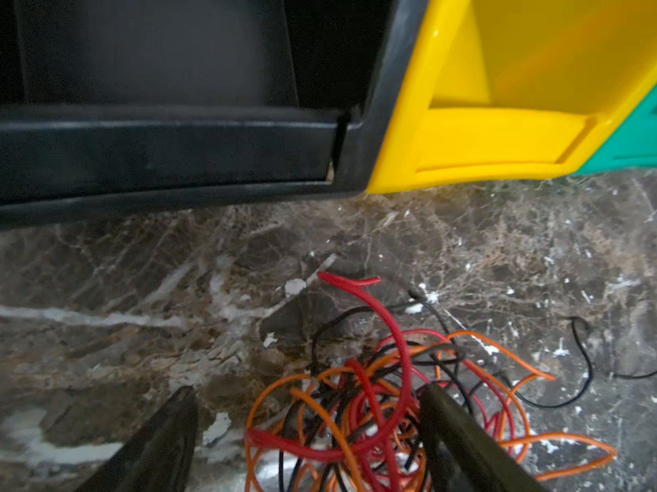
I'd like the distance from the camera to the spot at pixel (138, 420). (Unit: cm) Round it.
~9 cm
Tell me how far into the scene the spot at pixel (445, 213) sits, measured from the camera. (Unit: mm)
~156 mm
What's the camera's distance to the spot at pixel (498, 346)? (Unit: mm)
~162 mm
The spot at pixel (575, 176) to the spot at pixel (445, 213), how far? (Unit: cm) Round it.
~12 cm
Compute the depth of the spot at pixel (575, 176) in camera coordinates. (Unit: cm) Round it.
~20 cm
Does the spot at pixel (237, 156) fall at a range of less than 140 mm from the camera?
Yes
